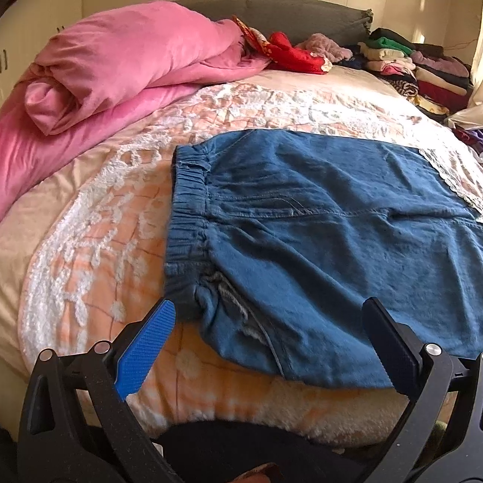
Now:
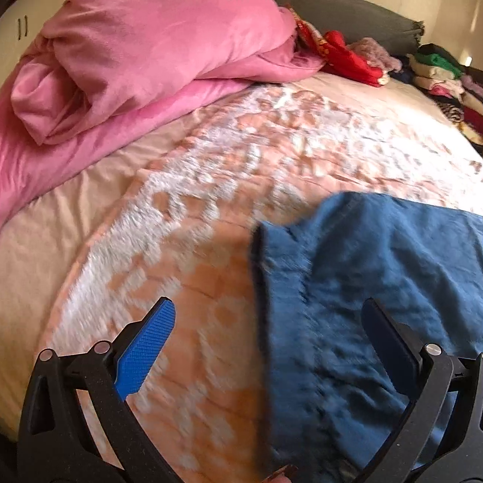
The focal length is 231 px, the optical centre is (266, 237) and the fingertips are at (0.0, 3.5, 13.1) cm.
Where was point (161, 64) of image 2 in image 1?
[124, 76]
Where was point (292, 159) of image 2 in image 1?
[217, 124]
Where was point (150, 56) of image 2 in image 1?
[117, 72]
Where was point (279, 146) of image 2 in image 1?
[206, 118]
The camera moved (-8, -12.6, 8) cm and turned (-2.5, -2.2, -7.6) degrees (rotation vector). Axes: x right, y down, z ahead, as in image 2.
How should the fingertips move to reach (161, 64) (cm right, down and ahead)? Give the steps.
Match in image 1: (124, 76)
Lens distortion: too large to triangulate
Depth ≈ 17.2 cm
Right of the camera ≈ -11.1 cm
Down from the camera ≈ -18.3 cm
From the fingertips = (right, down, depth) - fingertips = (-11.1, -18.3, 17.2) - (0.0, 3.5, 13.1) = (-11.1, -21.8, 4.1) cm
Would the fingertips close on that exact spot? no
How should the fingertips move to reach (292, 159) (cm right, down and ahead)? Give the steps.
Match in image 1: (217, 124)
Lens distortion: too large to triangulate
Depth ≈ 27.4 cm
Right of the camera ≈ 3.2 cm
Down from the camera ≈ -9.8 cm
From the fingertips = (right, down, depth) - fingertips = (3.2, -9.8, 27.4) - (0.0, 3.5, 13.1) = (3.2, -13.3, 14.3) cm
Would the fingertips close on that exact spot? no
